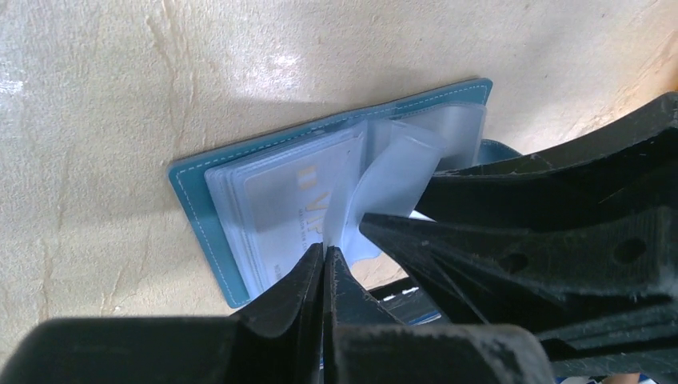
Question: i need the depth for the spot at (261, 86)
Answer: roughly 12.7 cm

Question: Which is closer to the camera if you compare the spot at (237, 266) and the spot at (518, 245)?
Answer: the spot at (518, 245)

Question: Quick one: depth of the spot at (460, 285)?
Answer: roughly 14.1 cm

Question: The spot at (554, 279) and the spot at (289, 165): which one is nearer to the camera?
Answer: the spot at (554, 279)

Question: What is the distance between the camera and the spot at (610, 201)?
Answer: roughly 12.5 cm

